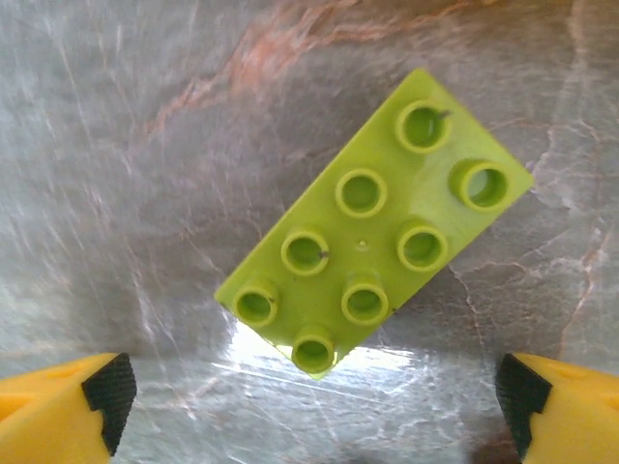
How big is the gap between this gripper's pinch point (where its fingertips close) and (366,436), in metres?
0.03

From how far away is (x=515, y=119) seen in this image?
0.08 m

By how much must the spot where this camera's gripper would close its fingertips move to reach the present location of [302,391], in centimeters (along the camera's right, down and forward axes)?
(-0.3, 0.8, 0.7)

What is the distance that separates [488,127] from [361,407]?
0.249 feet

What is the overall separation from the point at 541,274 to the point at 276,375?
7.0cm

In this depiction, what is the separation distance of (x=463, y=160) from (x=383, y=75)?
0.080 ft

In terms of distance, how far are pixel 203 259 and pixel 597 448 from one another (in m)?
0.09

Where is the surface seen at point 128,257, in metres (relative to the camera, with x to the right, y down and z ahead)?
(-0.046, 0.007, 0.094)

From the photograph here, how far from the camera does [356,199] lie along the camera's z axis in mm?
74

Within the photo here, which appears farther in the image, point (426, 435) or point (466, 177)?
point (426, 435)

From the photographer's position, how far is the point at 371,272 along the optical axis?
7.8 cm

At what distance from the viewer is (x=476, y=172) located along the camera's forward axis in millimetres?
68

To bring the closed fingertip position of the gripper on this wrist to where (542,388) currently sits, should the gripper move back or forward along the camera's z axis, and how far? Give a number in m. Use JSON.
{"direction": "back", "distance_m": 0.017}

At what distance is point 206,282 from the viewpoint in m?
0.09

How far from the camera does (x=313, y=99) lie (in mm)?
80

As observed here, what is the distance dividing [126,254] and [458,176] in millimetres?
79

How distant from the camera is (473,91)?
3.02 inches

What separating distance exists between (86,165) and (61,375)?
0.05 meters

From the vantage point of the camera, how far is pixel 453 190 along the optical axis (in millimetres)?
71

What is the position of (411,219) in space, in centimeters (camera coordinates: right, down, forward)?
(1.9, -0.2, 7.4)

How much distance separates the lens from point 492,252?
86 millimetres

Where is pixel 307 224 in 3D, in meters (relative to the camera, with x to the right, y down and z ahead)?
(-0.001, -0.001, 0.076)

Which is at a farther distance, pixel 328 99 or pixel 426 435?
pixel 426 435

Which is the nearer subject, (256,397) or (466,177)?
(466,177)

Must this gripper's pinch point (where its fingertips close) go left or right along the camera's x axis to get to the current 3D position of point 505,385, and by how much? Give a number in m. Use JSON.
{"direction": "right", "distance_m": 0.046}
